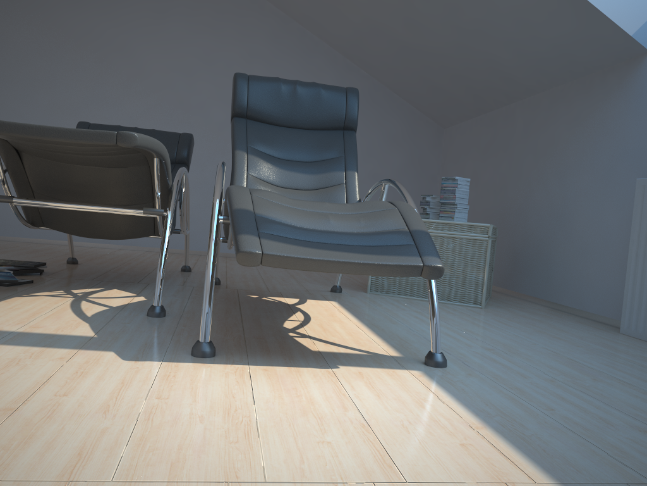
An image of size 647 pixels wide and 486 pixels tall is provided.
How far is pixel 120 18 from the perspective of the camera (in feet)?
17.2

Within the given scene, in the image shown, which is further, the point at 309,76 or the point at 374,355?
the point at 309,76

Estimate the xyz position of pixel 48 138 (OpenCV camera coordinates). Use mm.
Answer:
(-916, -346, 1866)

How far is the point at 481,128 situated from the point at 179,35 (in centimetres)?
297

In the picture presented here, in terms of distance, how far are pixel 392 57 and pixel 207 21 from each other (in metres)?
1.84

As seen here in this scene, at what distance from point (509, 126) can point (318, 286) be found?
2071 mm

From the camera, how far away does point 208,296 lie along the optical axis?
5.82 ft

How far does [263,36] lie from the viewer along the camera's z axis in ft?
18.0

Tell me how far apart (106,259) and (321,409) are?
342 centimetres

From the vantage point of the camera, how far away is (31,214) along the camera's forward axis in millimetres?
2735

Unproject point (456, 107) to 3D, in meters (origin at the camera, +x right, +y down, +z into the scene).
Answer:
(1.23, -1.25, 5.16)

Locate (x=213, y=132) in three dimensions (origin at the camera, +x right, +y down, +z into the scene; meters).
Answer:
(-1.07, -1.07, 5.46)

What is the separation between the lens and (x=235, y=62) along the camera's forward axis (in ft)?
17.9

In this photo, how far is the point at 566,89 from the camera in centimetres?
375

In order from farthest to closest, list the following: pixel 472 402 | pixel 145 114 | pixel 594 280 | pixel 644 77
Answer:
1. pixel 145 114
2. pixel 594 280
3. pixel 644 77
4. pixel 472 402

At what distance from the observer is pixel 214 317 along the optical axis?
236 cm

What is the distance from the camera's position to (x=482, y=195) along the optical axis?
4.86 meters

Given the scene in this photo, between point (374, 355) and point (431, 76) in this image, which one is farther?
point (431, 76)

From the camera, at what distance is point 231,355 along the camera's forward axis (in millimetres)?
1758

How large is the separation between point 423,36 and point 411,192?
1.86m

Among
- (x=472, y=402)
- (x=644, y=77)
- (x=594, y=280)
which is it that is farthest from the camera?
(x=594, y=280)

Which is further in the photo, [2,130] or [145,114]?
[145,114]

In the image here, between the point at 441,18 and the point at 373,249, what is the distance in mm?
2794
